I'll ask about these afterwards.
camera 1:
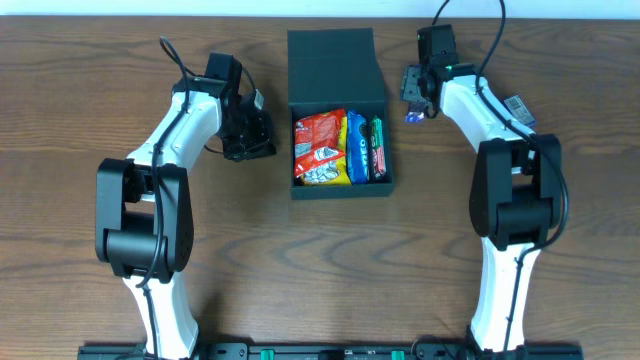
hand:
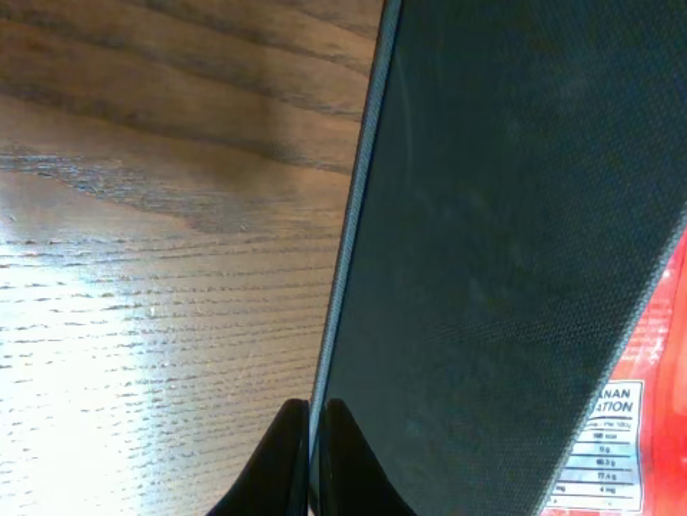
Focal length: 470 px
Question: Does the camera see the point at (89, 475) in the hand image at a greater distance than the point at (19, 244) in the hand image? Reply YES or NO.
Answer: YES.

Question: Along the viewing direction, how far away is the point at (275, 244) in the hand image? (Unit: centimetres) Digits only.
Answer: 13.3

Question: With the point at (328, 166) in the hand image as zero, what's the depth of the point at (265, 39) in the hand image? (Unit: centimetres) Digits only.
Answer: -2.4

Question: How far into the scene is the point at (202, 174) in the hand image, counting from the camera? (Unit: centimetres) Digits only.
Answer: 11.3

